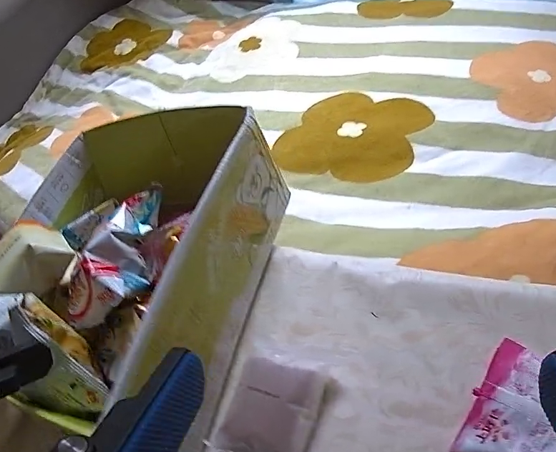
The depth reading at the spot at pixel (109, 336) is thirty-two centimetres.
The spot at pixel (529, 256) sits forty-five centimetres from the camera.
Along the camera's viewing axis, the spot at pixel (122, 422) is nine centimetres out.
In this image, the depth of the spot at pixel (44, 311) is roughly twenty-nine centimetres.
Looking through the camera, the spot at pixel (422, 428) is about twenty-eight centimetres away.
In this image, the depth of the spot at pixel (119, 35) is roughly one hundred twenty-eight centimetres.
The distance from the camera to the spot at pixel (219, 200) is thirty-two centimetres.
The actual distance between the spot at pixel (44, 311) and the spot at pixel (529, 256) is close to fifty centimetres.
